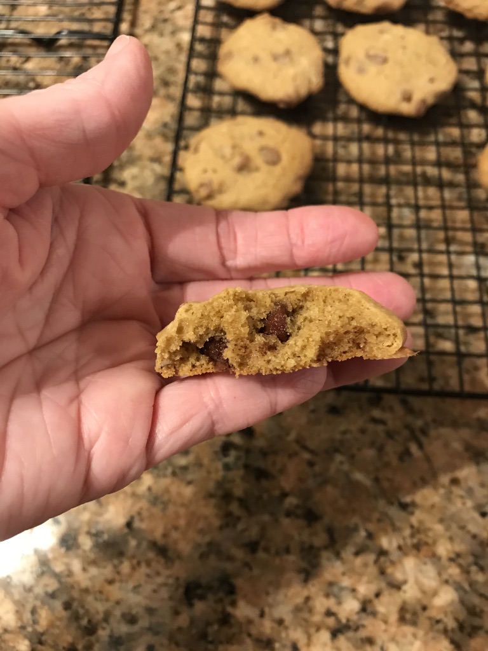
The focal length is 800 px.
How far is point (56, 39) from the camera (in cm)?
40.0
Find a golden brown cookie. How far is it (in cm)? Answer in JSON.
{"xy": [276, 332], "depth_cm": 25.3}
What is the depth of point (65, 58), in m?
0.398
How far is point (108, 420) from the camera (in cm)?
25.6
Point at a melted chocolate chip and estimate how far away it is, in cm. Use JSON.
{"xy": [277, 323], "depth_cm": 25.3}
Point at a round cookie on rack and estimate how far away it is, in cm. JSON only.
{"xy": [247, 163], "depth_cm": 35.2}
